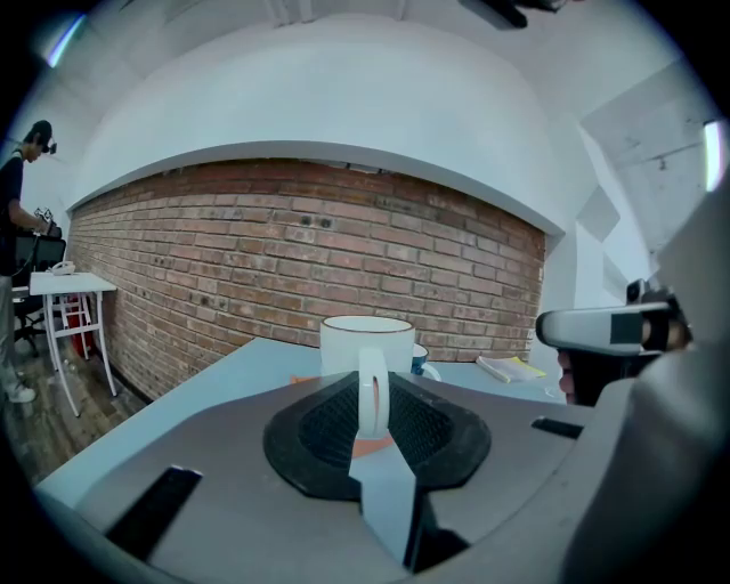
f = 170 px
As for point (x=284, y=379) and point (x=238, y=273), the farther away is point (x=238, y=273).
Relative to the camera, point (x=512, y=357) sits at a depth of 65 cm.
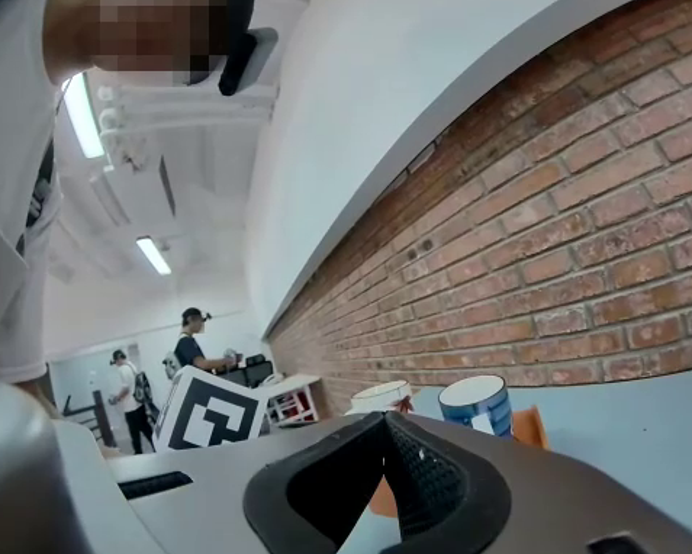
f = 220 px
As for point (x=240, y=264) and point (x=540, y=131), the farther away is point (x=240, y=264).
Relative to the camera, point (x=299, y=370) sits at a depth of 226 cm.
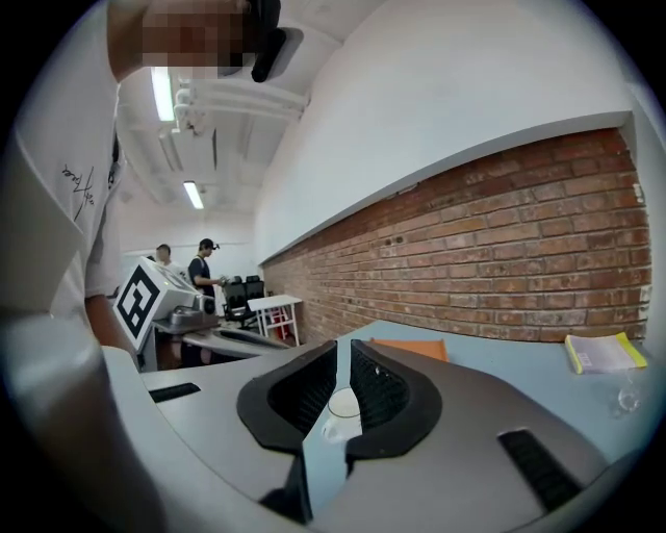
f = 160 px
As for point (x=298, y=262) and point (x=436, y=372), the farther away is point (x=298, y=262).
Relative to the camera, point (x=326, y=180) sits at a depth of 100 cm.
